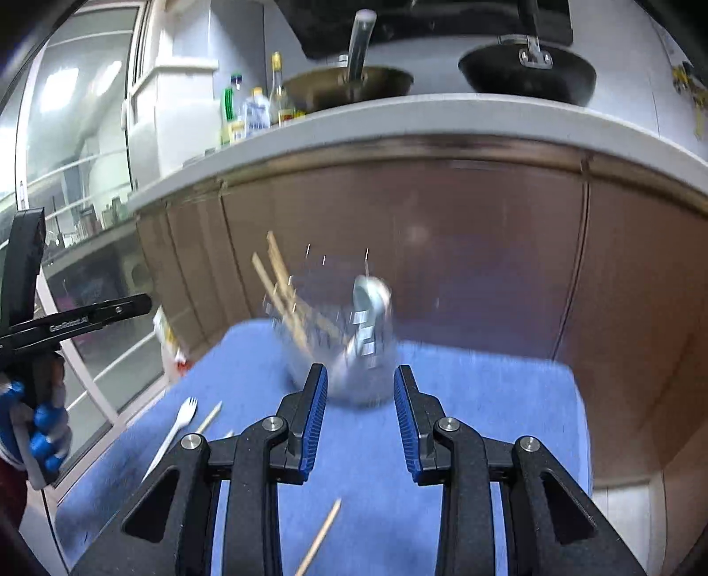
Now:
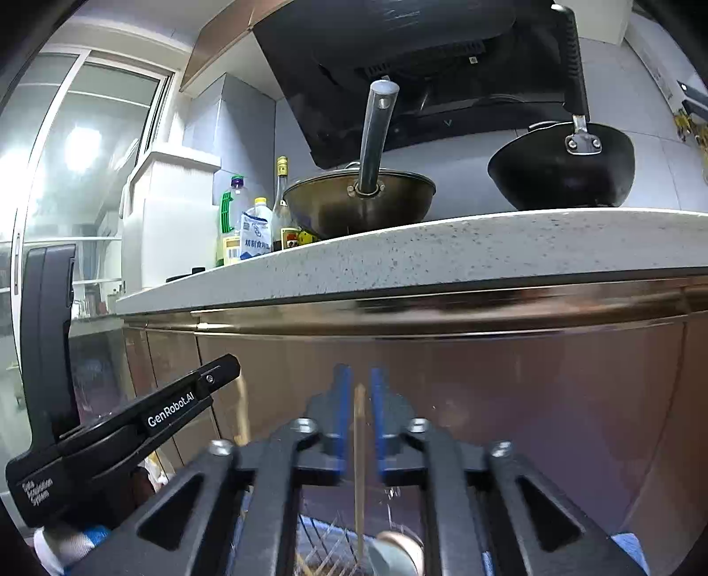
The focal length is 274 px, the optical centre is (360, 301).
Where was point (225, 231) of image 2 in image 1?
[229, 118]
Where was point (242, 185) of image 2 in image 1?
[241, 81]
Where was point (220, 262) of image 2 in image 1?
[226, 143]
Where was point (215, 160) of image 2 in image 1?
[214, 63]
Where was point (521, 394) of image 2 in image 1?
[450, 207]
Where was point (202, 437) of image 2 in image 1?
[221, 286]
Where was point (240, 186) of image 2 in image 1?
[239, 82]
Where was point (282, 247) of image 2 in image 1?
[281, 124]
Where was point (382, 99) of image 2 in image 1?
[364, 23]
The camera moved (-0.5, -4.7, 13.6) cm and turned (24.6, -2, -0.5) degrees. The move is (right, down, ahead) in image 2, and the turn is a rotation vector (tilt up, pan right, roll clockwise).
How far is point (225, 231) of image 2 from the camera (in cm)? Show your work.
Same point in image 1: (229, 118)
Lens distortion: too large to triangulate
Depth ≈ 57.6 cm
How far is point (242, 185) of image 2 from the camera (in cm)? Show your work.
Same point in image 1: (241, 81)
Lens distortion: too large to triangulate
Depth ≈ 62.4 cm
